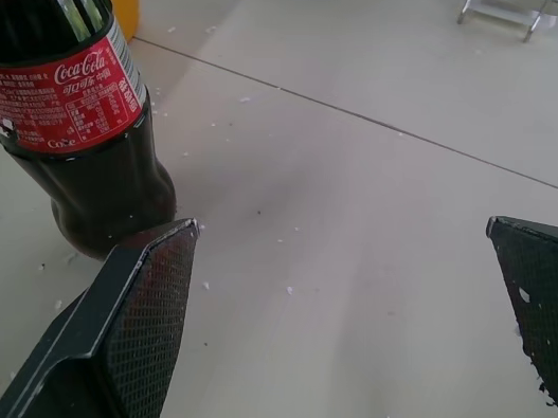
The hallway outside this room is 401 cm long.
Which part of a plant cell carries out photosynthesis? The chloroplast
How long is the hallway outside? The hallway outside is 401 cm long.
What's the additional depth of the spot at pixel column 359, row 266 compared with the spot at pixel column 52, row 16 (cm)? approx. 9 cm
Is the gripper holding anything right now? No, there is nothing held between its two open jaws.
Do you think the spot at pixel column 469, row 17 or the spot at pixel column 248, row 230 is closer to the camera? the spot at pixel column 248, row 230
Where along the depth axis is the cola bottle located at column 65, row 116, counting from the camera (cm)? approx. 14 cm
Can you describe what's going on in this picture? Two black, textured gripper jaws are spread open over a pale, flat surface scattered with small specks and crossed by a thin dark line. A dark bottle with a red label stands at the upper left with something orange-yellow behind it, and part of a shiny metal object shows at the top right.
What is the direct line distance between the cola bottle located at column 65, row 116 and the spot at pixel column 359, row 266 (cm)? approx. 15 cm
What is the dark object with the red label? A bottle of Coca-Cola
